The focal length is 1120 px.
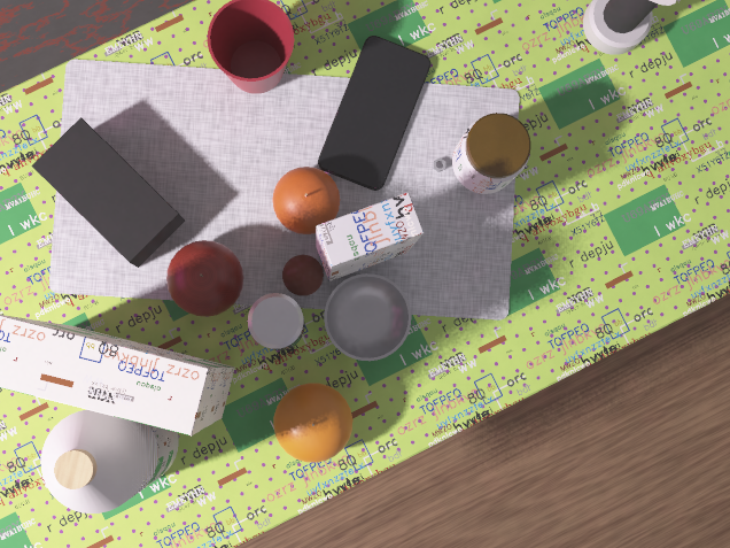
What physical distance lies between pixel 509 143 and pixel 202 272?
0.331m

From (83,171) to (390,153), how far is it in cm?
32.1

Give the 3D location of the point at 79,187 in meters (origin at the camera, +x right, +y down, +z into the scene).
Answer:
(-0.289, -0.087, 1.136)

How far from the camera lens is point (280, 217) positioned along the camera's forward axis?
3.794ft

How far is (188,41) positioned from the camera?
3.982 ft

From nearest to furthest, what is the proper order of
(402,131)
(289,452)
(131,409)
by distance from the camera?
(131,409) < (289,452) < (402,131)

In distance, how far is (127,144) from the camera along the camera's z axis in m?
1.200

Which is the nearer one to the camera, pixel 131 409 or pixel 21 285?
pixel 131 409

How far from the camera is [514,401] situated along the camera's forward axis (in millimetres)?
1199

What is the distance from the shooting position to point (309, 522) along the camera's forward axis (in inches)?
78.87

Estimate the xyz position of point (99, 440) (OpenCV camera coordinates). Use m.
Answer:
(-0.216, 0.135, 0.909)

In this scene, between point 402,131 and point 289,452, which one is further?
point 402,131

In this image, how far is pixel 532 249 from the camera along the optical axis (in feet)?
3.978

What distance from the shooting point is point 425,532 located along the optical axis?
2.011 m

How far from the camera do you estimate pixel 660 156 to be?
122.7 cm

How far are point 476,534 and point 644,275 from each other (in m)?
0.932

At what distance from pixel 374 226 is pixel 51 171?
0.352m

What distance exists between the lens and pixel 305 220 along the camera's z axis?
1.144 meters

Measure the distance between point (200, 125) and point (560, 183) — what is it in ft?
1.292

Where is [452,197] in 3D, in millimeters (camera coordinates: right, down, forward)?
(95, -83, 1211)

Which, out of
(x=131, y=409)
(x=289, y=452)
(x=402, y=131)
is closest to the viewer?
(x=131, y=409)

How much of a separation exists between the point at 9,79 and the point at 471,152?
43.34 inches
